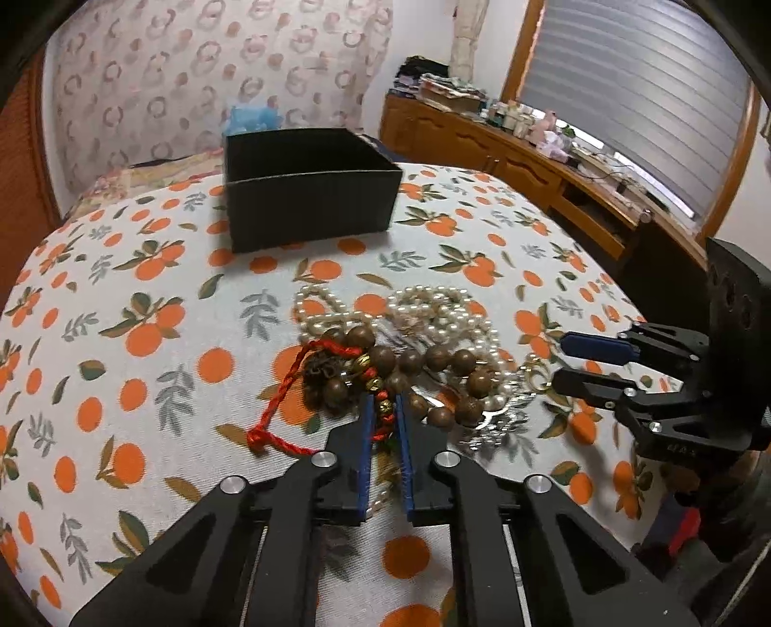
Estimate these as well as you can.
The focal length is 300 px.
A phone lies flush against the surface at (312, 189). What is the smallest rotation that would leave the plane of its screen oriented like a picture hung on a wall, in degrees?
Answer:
1
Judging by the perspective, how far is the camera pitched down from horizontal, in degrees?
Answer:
47
